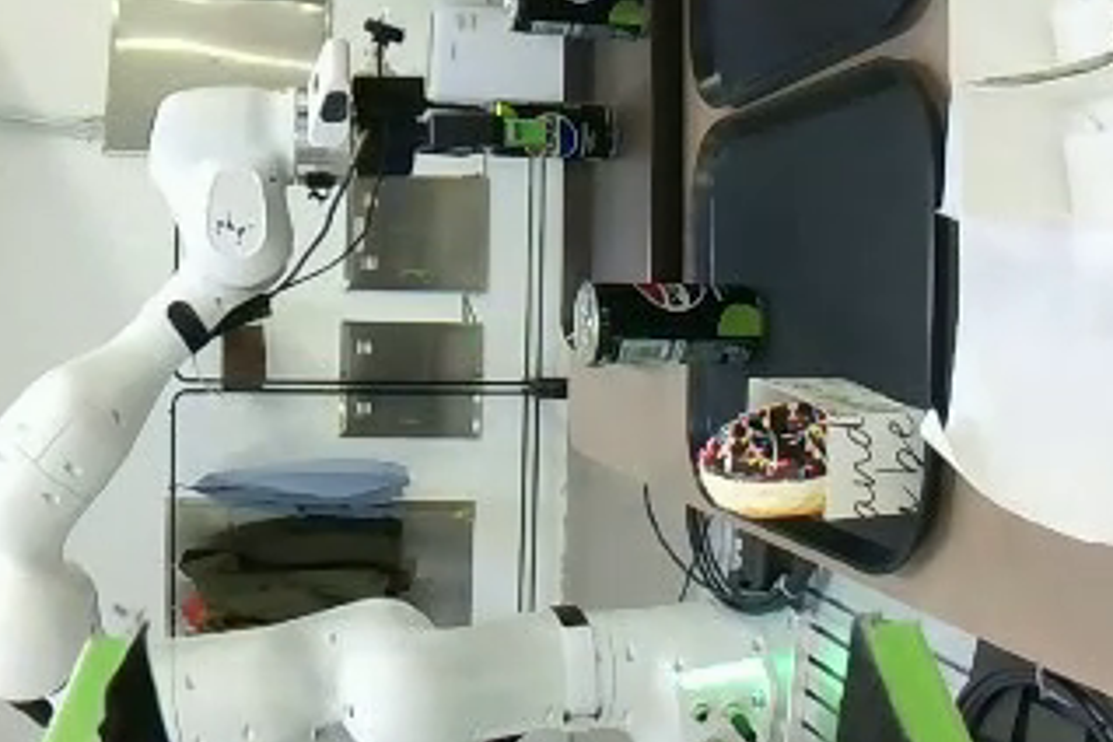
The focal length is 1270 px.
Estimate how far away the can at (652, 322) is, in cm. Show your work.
True size ≈ 12.5 cm
Edge pixels: (572, 322), (764, 322)
Size in the image = 764 - 572 = 192 px
Depth = focal length * true size / size in the image = 1270 * 12.5 / 192 = 82.7 cm
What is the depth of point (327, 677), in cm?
105.8
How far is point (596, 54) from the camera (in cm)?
120.3
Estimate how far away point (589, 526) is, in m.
3.919
